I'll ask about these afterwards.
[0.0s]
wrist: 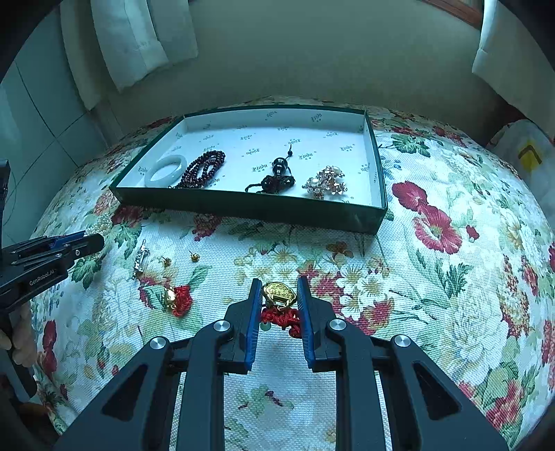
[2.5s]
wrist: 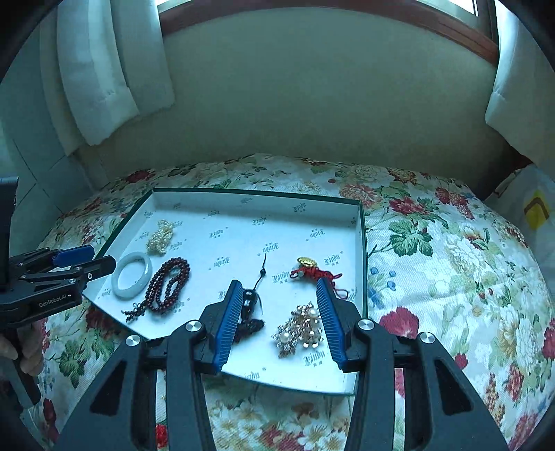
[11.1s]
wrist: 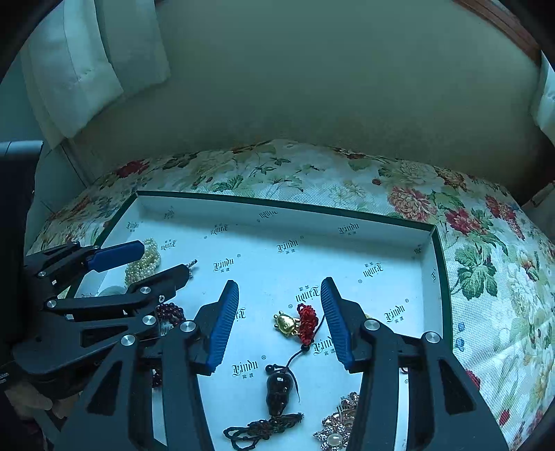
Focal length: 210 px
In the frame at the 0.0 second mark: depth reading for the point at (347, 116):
11 in
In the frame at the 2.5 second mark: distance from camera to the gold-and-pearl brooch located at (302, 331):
7 in
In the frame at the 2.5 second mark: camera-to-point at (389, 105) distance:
14 in
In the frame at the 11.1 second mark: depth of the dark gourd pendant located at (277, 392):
4 in
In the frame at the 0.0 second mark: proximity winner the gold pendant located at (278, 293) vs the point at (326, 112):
the gold pendant located at (278, 293)
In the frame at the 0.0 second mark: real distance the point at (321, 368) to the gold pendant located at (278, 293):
2 in
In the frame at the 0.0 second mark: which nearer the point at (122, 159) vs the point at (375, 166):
the point at (375, 166)
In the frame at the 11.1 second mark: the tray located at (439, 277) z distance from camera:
5 in
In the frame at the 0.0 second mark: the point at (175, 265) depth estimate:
7 in
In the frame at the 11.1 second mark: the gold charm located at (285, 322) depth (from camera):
6 in
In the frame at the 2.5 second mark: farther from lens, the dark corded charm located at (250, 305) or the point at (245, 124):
the point at (245, 124)
